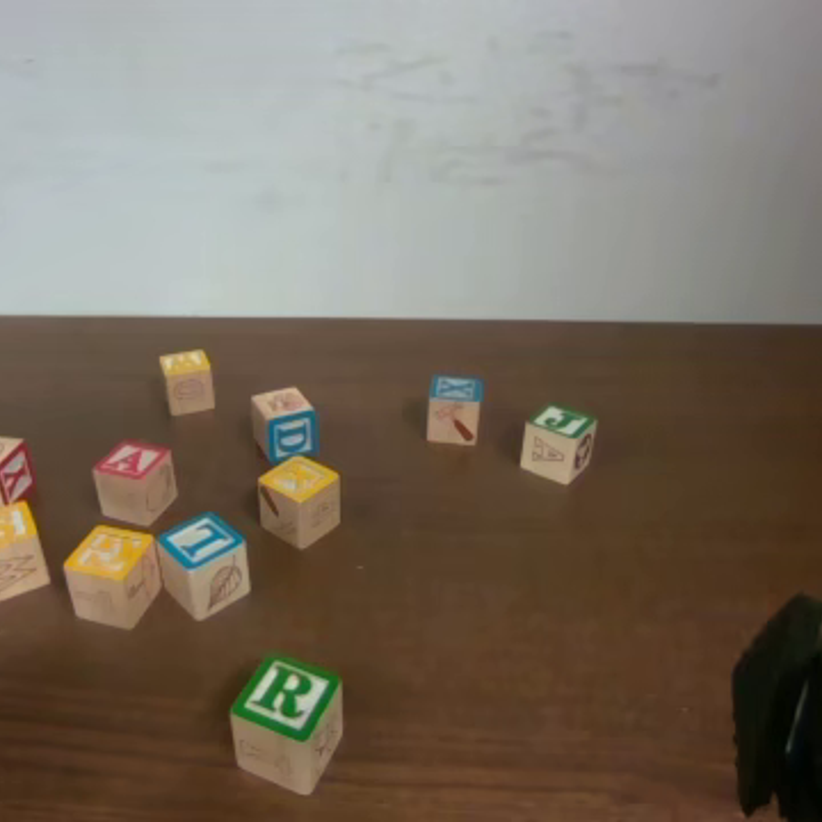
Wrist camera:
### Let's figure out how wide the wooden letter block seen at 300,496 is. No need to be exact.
0.04 m.

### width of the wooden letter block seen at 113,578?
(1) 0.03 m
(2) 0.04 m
(2)

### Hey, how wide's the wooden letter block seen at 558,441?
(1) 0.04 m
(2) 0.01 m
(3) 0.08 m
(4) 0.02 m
(1)

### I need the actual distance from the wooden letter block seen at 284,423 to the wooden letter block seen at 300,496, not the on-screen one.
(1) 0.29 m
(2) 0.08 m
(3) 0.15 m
(2)

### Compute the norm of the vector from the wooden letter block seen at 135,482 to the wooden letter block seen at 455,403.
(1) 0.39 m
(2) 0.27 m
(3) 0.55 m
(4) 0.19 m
(4)

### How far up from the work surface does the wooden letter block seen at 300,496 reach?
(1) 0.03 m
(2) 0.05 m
(1)

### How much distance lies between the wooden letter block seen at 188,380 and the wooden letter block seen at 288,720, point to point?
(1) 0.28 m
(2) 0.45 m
(1)

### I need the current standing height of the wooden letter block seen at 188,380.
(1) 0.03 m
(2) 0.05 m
(1)

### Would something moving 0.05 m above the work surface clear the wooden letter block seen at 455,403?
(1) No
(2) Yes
(2)

